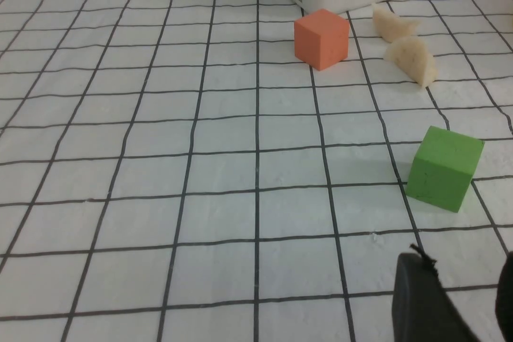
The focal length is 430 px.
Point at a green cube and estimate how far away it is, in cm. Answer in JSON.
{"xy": [444, 168], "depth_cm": 25.7}
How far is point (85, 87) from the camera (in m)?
0.37
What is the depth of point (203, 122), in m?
0.34
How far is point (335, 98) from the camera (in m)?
0.36
